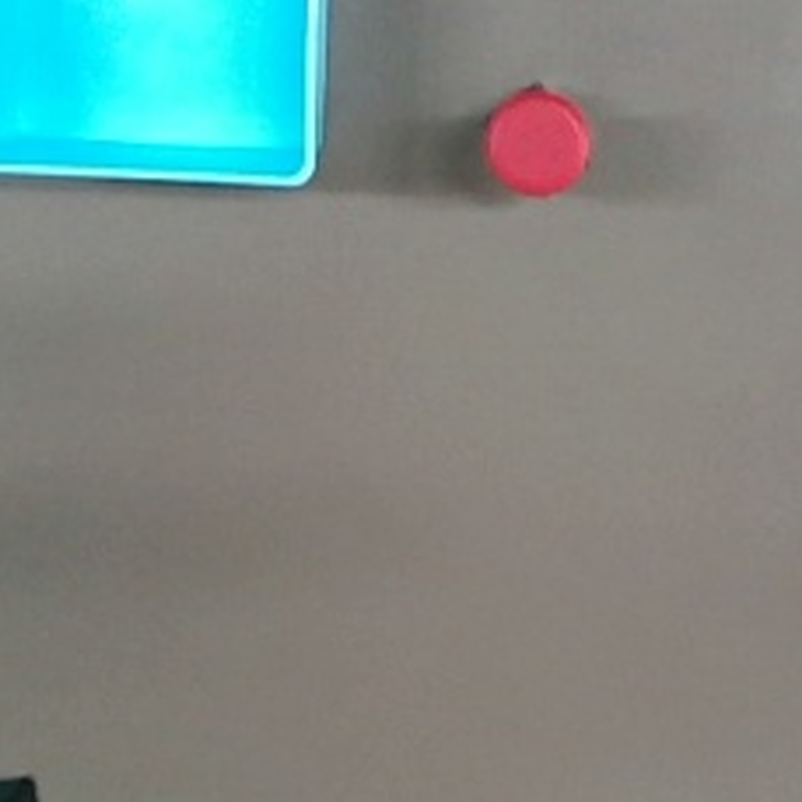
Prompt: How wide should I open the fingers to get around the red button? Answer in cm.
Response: Close to 3.9 centimeters.

